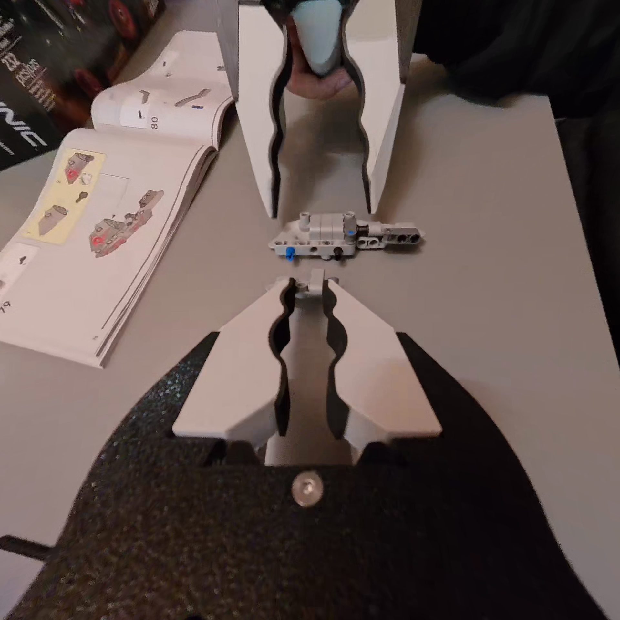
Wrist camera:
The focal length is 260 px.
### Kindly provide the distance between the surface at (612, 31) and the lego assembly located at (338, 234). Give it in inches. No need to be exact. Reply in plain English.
The straight-line distance between the surface at (612, 31) and the lego assembly located at (338, 234) is 10 inches.

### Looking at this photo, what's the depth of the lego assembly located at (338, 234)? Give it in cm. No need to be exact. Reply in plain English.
The distance between the lens and the lego assembly located at (338, 234) is 17 centimeters.

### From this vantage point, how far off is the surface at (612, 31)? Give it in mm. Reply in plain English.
The surface at (612, 31) appears at a camera distance of 187 millimeters.

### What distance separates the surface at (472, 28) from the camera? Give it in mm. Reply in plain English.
The distance between the lens and the surface at (472, 28) is 197 millimeters.

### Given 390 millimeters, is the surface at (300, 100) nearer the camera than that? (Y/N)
Y

